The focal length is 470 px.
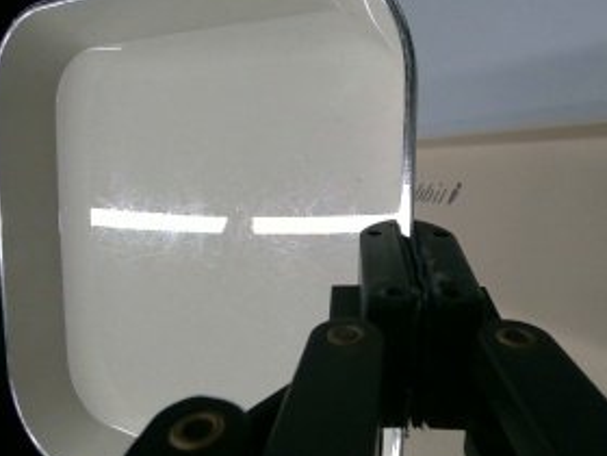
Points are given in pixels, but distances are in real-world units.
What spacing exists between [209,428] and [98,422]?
0.669 feet

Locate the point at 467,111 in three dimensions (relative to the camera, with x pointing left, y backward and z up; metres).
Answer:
(-0.141, -0.392, 0.100)

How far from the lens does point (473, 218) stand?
0.346 meters

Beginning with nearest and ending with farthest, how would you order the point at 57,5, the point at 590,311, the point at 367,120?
1. the point at 367,120
2. the point at 57,5
3. the point at 590,311

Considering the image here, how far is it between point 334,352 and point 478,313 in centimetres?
2.5

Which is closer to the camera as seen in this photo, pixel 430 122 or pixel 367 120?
pixel 367 120

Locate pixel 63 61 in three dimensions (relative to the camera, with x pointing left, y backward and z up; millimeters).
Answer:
(109, -228, 77)

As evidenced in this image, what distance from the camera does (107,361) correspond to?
23.3 centimetres

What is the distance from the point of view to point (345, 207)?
0.170 meters

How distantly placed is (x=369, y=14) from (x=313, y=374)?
5.34 inches

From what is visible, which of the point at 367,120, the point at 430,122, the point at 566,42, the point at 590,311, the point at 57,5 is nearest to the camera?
the point at 367,120

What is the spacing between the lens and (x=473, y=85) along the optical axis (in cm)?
39.5

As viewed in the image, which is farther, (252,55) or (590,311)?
(590,311)

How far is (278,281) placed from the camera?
0.185 m

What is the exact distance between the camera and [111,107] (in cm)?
22.6

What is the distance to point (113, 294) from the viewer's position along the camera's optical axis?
0.754ft

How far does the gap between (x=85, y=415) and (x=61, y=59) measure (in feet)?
0.543

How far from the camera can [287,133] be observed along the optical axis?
7.19 inches

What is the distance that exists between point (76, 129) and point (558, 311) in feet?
0.907

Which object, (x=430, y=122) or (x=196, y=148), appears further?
(x=430, y=122)

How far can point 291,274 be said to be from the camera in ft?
0.596

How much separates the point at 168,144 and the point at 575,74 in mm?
268

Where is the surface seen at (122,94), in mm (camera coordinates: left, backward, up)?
(81, -222, 60)
